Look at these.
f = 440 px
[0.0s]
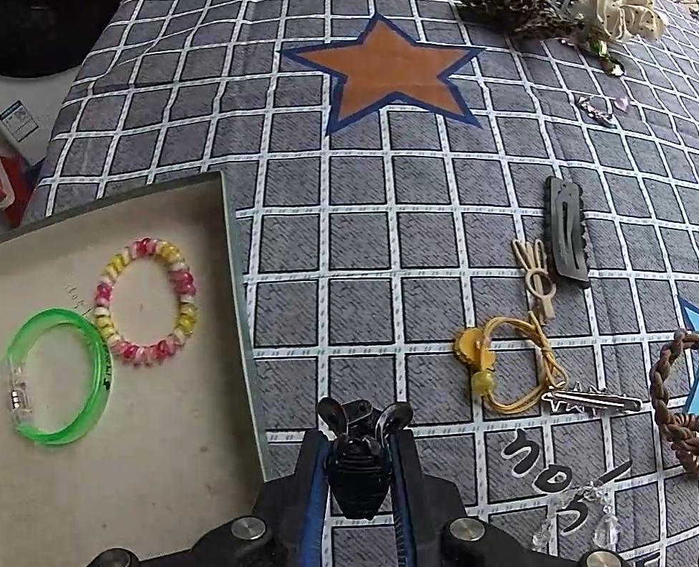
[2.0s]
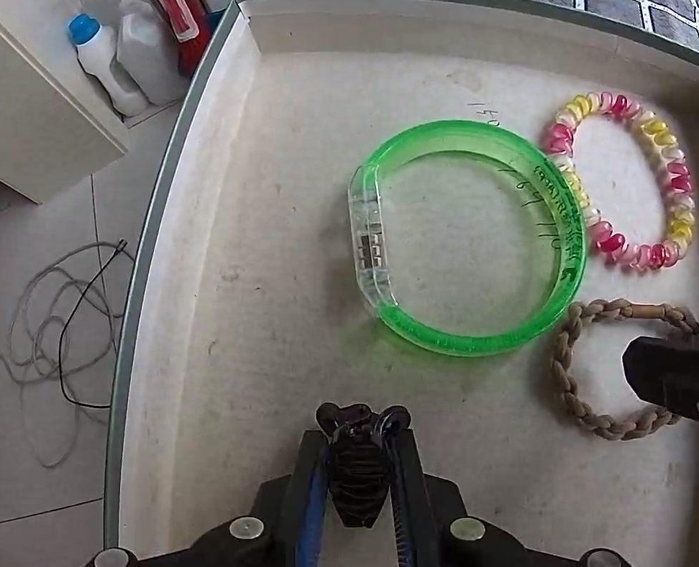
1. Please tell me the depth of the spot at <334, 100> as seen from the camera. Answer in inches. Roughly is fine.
6 in
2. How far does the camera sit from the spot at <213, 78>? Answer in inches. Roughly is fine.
6 in
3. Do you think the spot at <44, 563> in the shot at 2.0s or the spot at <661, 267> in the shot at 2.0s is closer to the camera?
The spot at <661, 267> in the shot at 2.0s
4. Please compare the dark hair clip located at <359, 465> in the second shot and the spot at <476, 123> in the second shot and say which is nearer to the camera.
The dark hair clip located at <359, 465> in the second shot
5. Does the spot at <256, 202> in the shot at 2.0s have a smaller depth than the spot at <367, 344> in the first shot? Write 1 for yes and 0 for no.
1
